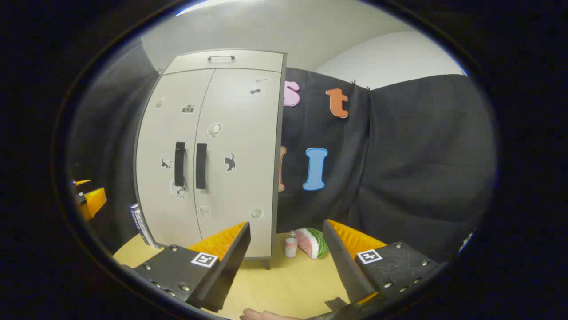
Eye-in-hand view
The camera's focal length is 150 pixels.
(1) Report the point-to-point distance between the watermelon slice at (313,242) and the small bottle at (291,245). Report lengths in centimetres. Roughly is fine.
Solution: 13
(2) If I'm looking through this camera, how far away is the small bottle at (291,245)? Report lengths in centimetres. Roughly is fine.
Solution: 62
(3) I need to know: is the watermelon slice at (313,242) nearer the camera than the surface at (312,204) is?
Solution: yes
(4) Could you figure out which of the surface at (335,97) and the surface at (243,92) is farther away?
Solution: surface at (335,97)
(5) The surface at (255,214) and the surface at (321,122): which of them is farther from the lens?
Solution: surface at (321,122)
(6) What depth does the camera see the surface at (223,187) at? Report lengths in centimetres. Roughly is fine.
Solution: 41
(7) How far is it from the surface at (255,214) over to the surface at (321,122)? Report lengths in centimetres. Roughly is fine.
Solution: 79
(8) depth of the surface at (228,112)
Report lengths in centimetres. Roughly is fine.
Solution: 40
